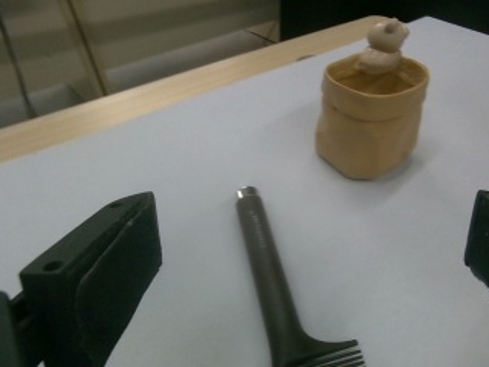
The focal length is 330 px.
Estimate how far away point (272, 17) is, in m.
1.687
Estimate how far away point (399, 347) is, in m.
0.176
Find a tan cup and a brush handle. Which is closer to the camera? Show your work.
Tan cup: pixel (369, 120), depth ≈ 22.4 cm
Brush handle: pixel (286, 332), depth ≈ 16.7 cm
Compare the depths: 16.7 < 22.4
Answer: brush handle
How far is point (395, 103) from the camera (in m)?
0.217
